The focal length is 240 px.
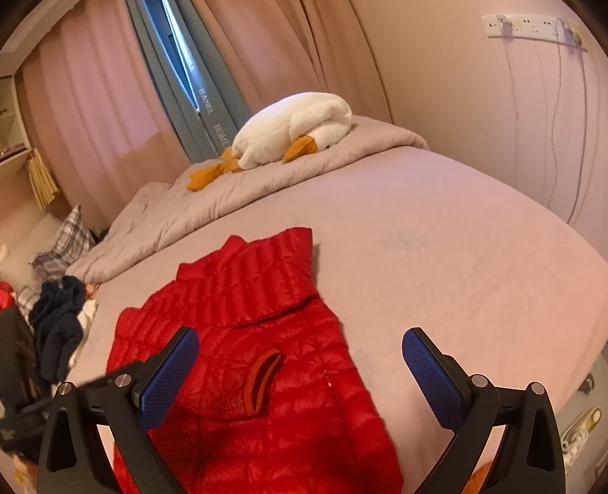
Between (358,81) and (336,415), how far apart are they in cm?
162.6

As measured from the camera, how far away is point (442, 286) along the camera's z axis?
0.998 ft

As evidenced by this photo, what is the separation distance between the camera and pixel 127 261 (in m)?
0.766

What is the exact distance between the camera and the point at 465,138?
33.90 inches

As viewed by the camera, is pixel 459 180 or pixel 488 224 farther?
pixel 459 180

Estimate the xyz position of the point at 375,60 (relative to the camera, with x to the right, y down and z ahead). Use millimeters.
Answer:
(452, -1189, 1173)

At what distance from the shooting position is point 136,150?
3.959 ft

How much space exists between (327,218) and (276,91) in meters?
1.105

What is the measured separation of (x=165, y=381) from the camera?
0.072 m

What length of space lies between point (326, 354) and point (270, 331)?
89 mm

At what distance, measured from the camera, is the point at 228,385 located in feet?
0.778

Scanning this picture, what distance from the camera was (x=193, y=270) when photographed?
20.28 inches

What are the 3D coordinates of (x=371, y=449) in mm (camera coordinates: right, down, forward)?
(65, 190, 167)

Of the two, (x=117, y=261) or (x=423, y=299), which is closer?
(x=423, y=299)

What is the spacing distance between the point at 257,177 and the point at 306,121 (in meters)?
0.260

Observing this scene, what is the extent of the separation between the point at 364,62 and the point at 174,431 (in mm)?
1779

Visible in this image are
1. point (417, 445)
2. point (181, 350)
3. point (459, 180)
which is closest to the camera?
point (181, 350)

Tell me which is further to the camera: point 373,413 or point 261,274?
point 261,274

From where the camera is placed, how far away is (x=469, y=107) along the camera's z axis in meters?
0.727

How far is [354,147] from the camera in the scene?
769 mm

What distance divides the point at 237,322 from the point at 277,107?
78.5cm

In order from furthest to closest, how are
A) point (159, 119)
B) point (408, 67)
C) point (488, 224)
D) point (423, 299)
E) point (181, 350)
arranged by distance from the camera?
point (159, 119) → point (408, 67) → point (488, 224) → point (423, 299) → point (181, 350)

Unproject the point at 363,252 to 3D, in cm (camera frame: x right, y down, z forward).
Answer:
(10.4, 0.9, 42.1)
